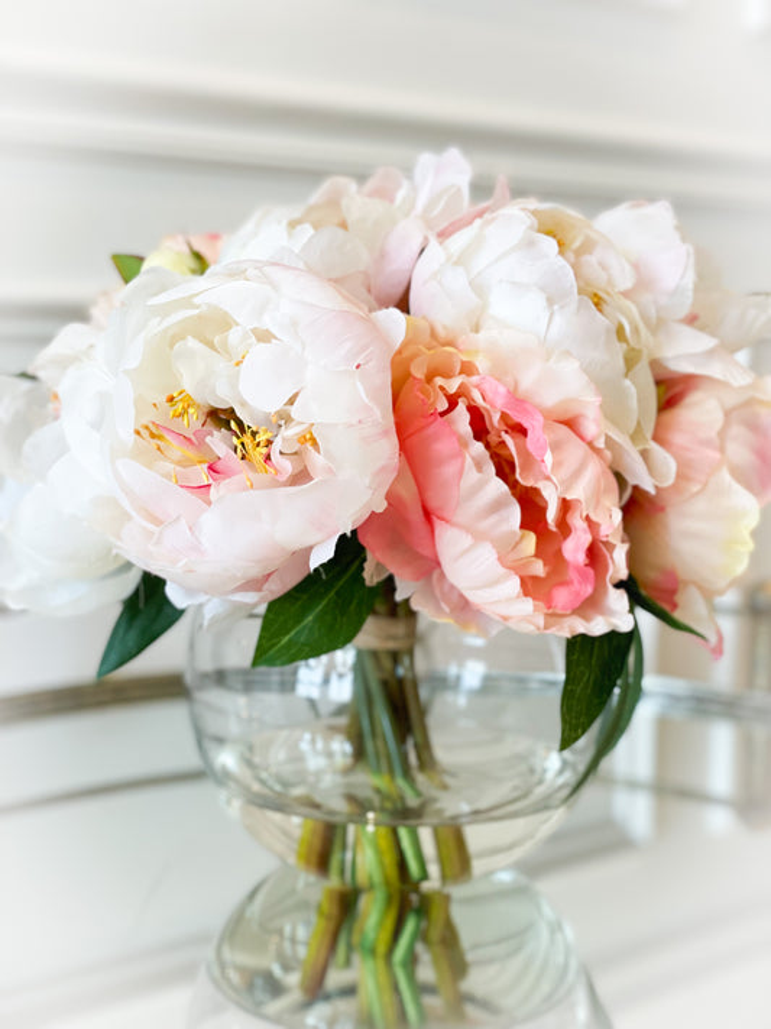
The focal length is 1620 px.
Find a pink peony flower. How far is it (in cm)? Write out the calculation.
Pixel: (236, 424)
Endpoints: (149, 569), (323, 282)
Apparent span = √((323 - 149)² + (569 - 282)²) = 336 px
Physical span ≈ 10.4 cm
Depth = focal length × physical span / apparent span = 1620 × 10.4 / 336 = 50.1 cm
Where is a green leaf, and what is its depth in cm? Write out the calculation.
Pixel: (618, 709)
Endpoints: (572, 795), (638, 628)
Apparent span = √((638 - 572)² + (795 - 628)²) = 180 px
Physical span ≈ 6.8 cm
Depth = focal length × physical span / apparent span = 1620 × 6.8 / 180 = 61.2 cm
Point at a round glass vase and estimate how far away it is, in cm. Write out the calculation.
Pixel: (386, 744)
Endpoints: (193, 721), (586, 764)
Apparent span = √((586 - 193)² + (764 - 721)²) = 395 px
Physical span ≈ 15.6 cm
Depth = focal length × physical span / apparent span = 1620 × 15.6 / 395 = 64.0 cm
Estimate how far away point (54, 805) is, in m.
0.81
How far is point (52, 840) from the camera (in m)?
0.77
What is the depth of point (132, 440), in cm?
51.4
